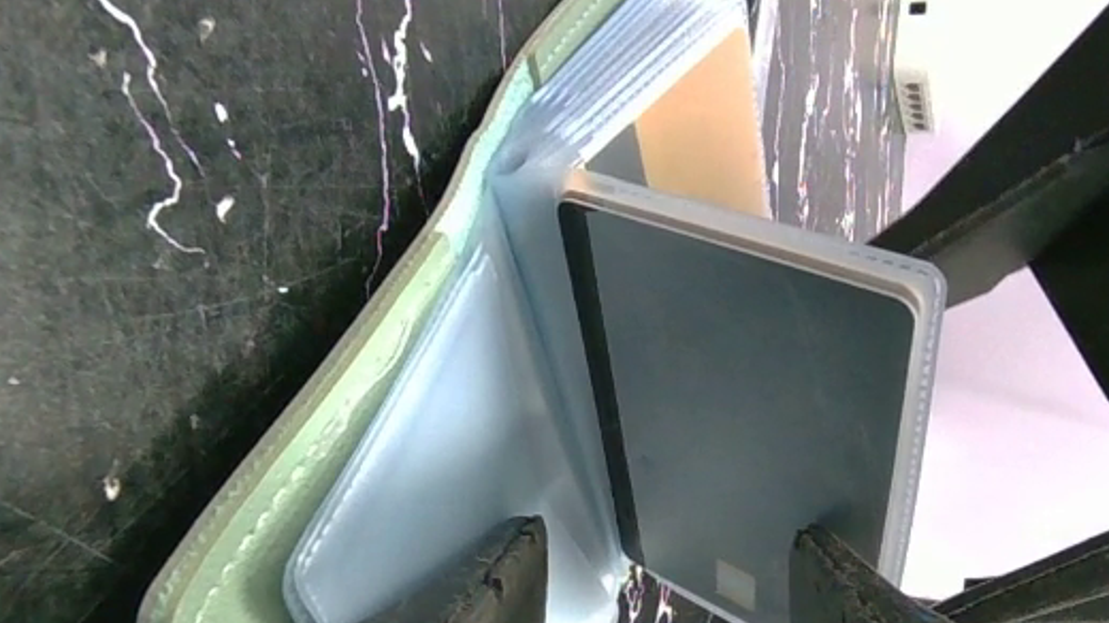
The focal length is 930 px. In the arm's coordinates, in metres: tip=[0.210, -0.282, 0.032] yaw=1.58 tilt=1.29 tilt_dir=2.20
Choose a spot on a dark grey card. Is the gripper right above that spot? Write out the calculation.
Dark grey card: at (749, 400)
Where the gripper would land: (515, 518)
Error right in the image ≈ -0.005 m, ignoring height (the point only appears right of the landing spot because of the viewpoint)
Error up in the image ≈ 0.025 m
Image right, in the arm's axes = (cos(yaw), sin(yaw)) = (cos(1.58), sin(1.58)) = (-0.009, 1.000)
Image up, in the arm's axes = (-sin(yaw), cos(yaw)) = (-1.000, -0.009)
Move = error right × image right + error up × image up = -0.005 × (-0.009, 1.000) + 0.025 × (-1.000, -0.009) = (-0.025, -0.005) m
Goal = tip + move = (0.210, -0.282) + (-0.025, -0.005) = (0.185, -0.287) m
Length of the move = √((-0.025)² + (-0.005)²) = 0.025 m
Lined up (within 0.02 m)? 0.025 ≥ 0.02, so no
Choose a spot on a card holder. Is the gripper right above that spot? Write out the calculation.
Card holder: at (323, 468)
Where the gripper would land: (515, 518)
Error right in the image ≈ -0.056 m
Error up in the image ≈ 0.027 m
Image right, in the arm's axes = (cos(yaw), sin(yaw)) = (cos(1.58), sin(1.58)) = (-0.009, 1.000)
Image up, in the arm's axes = (-sin(yaw), cos(yaw)) = (-1.000, -0.009)
Move = error right × image right + error up × image up = -0.056 × (-0.009, 1.000) + 0.027 × (-1.000, -0.009) = (-0.026, -0.056) m
Goal = tip + move = (0.210, -0.282) + (-0.026, -0.056) = (0.184, -0.338) m
Length of the move = √((-0.026)² + (-0.056)²) = 0.062 m
Lined up (within 0.02 m)? 0.062 ≥ 0.02, so no
